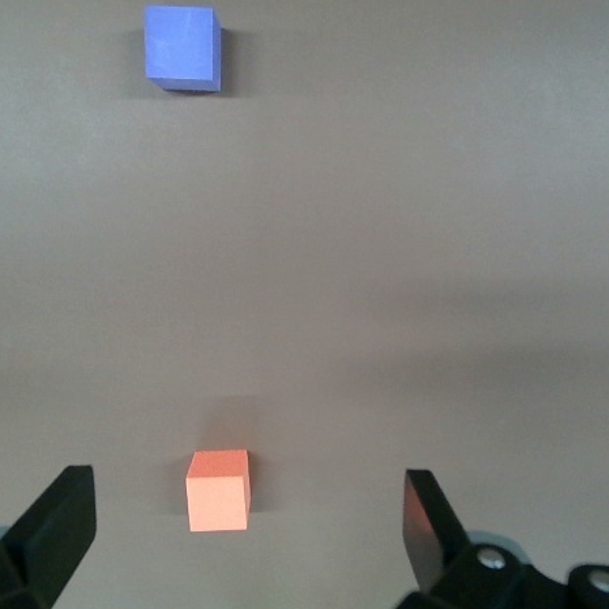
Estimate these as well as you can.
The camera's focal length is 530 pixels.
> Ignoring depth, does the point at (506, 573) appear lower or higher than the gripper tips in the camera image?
lower
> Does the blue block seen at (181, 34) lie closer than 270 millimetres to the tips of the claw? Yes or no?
no
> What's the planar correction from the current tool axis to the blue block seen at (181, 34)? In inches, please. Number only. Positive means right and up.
(-3, 10)
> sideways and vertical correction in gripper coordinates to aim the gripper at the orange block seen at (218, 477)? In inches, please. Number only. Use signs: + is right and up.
(-2, -7)
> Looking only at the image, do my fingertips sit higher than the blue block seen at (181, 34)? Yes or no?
no
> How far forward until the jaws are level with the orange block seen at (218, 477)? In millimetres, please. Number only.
365
